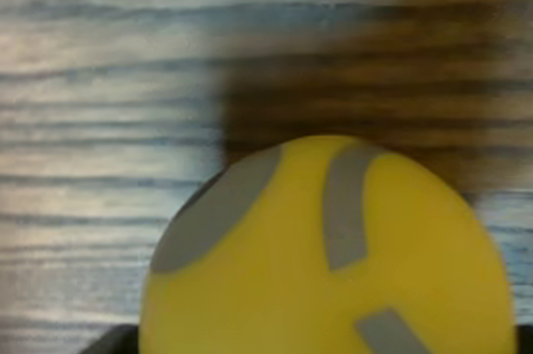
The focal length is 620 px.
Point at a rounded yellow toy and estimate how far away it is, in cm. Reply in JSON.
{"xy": [328, 326], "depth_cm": 7.2}
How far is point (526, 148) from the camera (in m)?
0.111
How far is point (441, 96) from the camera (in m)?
0.109
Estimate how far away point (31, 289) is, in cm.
13.9
